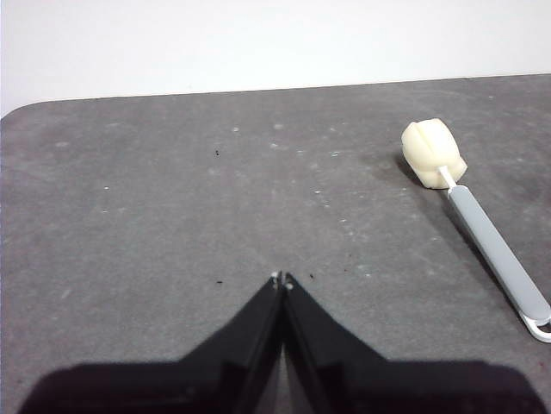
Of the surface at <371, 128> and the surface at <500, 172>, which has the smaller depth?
Of the surface at <371, 128> and the surface at <500, 172>, the shallower in depth is the surface at <500, 172>.
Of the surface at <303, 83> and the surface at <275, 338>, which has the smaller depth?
Of the surface at <303, 83> and the surface at <275, 338>, the shallower in depth is the surface at <275, 338>.
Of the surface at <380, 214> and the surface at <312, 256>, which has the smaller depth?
Of the surface at <380, 214> and the surface at <312, 256>, the shallower in depth is the surface at <312, 256>.
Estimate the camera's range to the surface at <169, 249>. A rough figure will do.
The picture puts the surface at <169, 249> at a depth of 338 millimeters.
